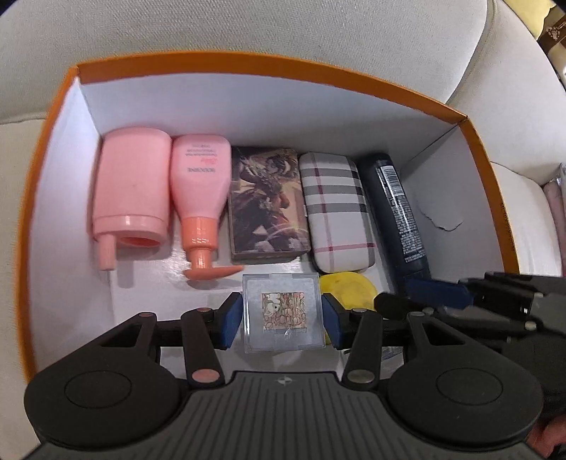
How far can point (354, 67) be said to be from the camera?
0.246m

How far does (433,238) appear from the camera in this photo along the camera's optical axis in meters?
0.233

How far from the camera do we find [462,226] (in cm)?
19.8

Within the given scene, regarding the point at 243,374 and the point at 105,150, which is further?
the point at 105,150

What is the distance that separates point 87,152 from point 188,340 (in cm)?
12.2

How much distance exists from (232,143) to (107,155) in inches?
3.66

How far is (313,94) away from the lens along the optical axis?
159 millimetres

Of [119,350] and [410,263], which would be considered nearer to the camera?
[119,350]

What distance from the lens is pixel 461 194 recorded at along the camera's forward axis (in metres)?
0.196

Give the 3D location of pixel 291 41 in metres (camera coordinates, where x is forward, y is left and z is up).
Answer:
(0.213, -0.005, 0.197)

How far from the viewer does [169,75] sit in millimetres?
121

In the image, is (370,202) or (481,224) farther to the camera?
(370,202)

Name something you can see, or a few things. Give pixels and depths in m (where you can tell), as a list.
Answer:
- orange box [247,65]: 0.128 m
- plaid case [338,212]: 0.203 m
- picture card box [269,205]: 0.184 m
- clear square case [283,313]
- pink cap [131,188]: 0.132 m
- pink pump bottle [200,190]: 0.161 m

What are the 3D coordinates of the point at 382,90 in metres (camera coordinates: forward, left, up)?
(0.156, -0.068, 0.103)

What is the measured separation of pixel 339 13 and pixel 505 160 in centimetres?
49.5

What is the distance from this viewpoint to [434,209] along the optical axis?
9.00 inches

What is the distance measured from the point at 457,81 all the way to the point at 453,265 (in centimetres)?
27.0

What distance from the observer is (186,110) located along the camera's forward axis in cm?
14.9
